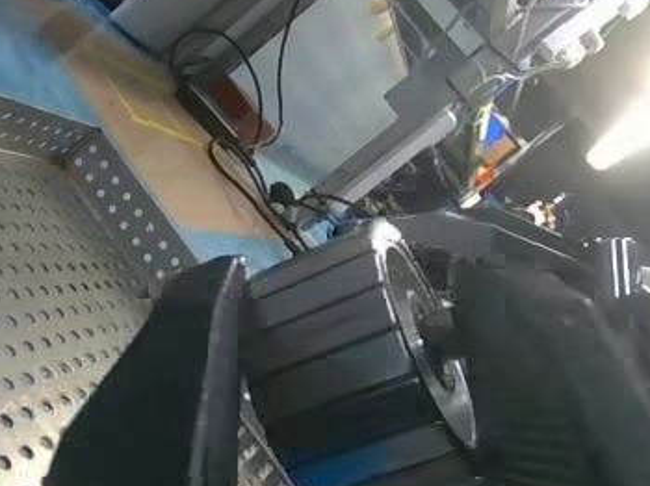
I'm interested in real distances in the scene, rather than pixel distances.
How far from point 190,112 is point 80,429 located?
3.415 ft

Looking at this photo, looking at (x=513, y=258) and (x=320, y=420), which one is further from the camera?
(x=513, y=258)

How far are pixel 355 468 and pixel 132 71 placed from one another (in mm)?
907

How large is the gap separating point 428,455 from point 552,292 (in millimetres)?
27

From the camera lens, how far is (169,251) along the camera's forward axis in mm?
507

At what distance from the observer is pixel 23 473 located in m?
0.266

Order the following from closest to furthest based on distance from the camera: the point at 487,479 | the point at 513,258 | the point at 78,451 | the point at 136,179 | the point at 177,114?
1. the point at 78,451
2. the point at 487,479
3. the point at 513,258
4. the point at 136,179
5. the point at 177,114

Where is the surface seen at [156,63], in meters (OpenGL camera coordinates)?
(-0.265, 0.283, -1.122)

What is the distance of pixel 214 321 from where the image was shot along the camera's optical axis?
3.12 inches

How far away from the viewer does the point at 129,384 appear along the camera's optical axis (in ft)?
0.225

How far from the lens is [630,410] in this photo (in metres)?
0.066

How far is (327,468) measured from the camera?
0.098 metres

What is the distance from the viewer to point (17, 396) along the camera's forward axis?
291mm

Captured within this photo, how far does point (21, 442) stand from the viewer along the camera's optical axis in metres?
0.276

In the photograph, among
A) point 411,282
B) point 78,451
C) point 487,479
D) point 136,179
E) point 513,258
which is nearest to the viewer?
point 78,451

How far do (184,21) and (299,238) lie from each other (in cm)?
38.9

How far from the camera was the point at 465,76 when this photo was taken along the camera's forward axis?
1061 millimetres

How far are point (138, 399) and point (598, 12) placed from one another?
1.186 m

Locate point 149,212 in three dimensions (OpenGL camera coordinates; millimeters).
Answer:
(-125, 22, -511)

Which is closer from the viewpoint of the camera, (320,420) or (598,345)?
(598,345)

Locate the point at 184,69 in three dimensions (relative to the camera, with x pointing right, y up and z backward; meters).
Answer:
(-0.223, 0.276, -1.134)

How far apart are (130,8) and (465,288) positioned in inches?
40.15

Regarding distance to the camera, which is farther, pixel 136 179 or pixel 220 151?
pixel 220 151
